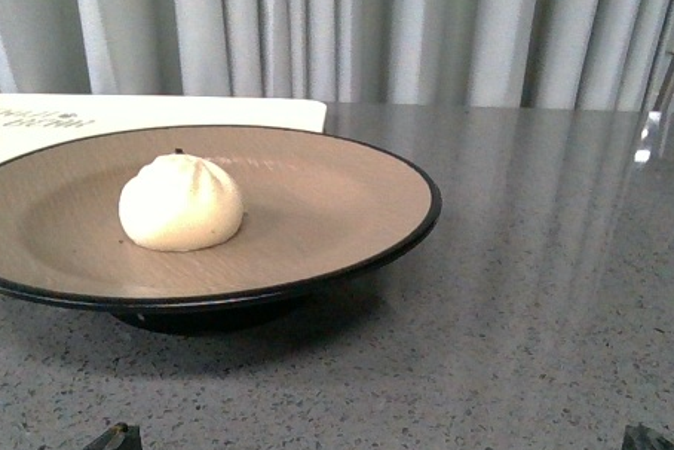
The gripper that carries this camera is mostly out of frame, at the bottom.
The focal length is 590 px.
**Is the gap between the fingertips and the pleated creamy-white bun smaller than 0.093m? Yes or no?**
No

